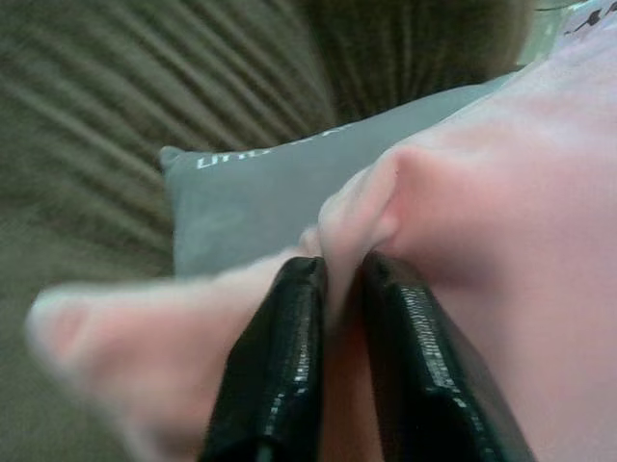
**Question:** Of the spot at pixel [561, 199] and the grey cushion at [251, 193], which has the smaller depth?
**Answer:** the spot at pixel [561, 199]

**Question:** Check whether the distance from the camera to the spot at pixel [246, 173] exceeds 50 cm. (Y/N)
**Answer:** N

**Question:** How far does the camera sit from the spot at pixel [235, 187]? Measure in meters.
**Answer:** 0.322 m

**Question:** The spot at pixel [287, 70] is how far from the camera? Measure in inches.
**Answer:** 18.2 in

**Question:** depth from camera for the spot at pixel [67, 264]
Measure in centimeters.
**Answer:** 28.8 cm

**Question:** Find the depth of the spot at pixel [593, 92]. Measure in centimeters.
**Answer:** 12.3 cm

